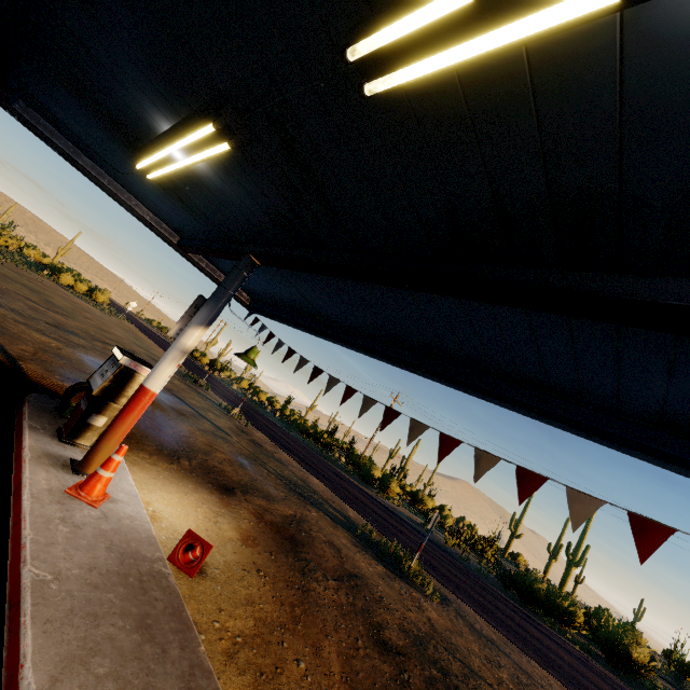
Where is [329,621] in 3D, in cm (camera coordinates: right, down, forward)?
(-24, 423, 527)

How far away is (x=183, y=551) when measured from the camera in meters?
4.55

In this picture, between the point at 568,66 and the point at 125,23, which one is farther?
the point at 125,23

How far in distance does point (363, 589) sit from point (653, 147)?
26.5 ft

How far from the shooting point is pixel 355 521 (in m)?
12.2

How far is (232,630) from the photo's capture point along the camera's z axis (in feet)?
13.0

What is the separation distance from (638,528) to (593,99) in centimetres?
359

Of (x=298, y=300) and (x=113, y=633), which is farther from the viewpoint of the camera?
(x=298, y=300)

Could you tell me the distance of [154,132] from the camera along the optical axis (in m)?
4.15

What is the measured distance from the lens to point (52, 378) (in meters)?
7.99

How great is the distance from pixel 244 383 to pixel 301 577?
54853 millimetres

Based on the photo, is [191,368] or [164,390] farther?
[191,368]

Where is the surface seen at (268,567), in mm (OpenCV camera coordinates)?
(-1261, 3693, 5723)

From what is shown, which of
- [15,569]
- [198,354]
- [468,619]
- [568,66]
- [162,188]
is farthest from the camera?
[198,354]

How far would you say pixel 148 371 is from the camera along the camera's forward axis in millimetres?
5590

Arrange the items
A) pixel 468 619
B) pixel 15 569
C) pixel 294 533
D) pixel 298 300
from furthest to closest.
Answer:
1. pixel 468 619
2. pixel 294 533
3. pixel 298 300
4. pixel 15 569

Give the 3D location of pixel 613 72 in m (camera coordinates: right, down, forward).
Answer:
(1.07, -1.09, 1.38)

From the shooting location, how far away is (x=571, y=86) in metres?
1.49

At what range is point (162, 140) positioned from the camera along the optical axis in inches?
167

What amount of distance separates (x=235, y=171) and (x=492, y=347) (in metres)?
3.54

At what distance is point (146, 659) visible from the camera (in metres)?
2.80

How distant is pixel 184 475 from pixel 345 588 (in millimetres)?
3925

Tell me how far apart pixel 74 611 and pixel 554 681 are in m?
11.0
